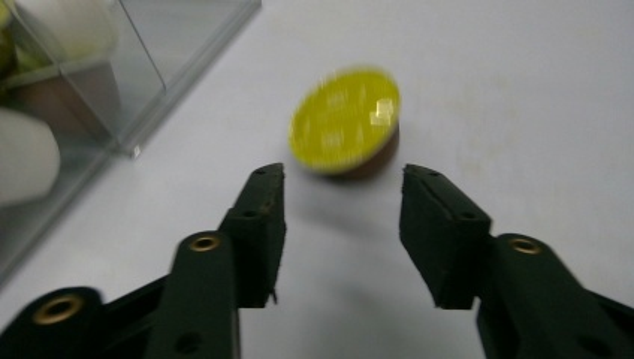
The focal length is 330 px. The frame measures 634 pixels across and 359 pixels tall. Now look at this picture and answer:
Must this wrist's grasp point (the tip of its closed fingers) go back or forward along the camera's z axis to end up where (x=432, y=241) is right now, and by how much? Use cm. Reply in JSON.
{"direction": "back", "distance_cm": 3.0}

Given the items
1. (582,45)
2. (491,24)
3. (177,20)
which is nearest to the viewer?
(582,45)

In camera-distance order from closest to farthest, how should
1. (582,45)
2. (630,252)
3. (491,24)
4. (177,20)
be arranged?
(630,252)
(582,45)
(491,24)
(177,20)

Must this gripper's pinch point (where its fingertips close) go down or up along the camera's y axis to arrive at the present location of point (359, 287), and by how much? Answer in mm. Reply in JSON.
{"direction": "down", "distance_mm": 37}

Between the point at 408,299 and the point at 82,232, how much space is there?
15.4 cm

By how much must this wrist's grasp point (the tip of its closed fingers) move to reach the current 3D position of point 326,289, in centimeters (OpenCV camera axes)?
(-0.5, 3.8, 1.9)

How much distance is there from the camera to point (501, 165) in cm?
16.3

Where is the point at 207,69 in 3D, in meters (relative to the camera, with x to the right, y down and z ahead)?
(-0.078, -0.079, 0.233)

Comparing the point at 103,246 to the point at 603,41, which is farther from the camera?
the point at 603,41

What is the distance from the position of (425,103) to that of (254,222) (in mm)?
154

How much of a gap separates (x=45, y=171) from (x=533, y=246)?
0.20 m

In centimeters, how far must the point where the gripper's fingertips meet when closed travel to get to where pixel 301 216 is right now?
4.5

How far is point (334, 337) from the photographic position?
0.12 meters

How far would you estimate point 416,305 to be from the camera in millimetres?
126

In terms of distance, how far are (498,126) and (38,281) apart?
0.783 ft

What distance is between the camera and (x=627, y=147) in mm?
164

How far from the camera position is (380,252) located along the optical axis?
0.14 m

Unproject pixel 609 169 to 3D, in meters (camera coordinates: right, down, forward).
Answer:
(0.142, -0.005, 0.156)

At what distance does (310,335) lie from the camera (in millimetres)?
122

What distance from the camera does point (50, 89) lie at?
0.505 ft

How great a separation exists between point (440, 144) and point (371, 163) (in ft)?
0.15

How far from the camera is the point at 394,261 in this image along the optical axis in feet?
0.45

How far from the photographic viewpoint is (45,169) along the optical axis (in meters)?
0.15

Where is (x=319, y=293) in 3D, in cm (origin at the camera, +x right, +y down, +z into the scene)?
(0.1, 4.6, 13.1)

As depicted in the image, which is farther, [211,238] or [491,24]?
[491,24]

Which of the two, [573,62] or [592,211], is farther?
[573,62]

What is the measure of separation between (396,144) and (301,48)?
0.12 metres
